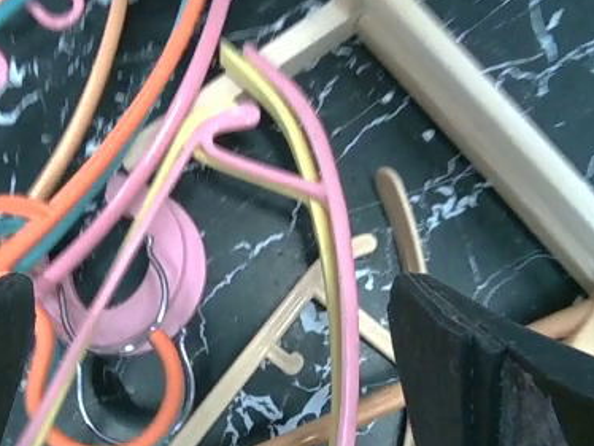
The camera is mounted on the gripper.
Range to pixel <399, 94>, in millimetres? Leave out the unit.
309
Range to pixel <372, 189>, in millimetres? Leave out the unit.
300
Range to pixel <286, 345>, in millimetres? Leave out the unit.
285
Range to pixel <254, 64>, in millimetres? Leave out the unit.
269
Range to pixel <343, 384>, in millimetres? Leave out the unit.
230
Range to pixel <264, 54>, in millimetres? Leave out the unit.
284
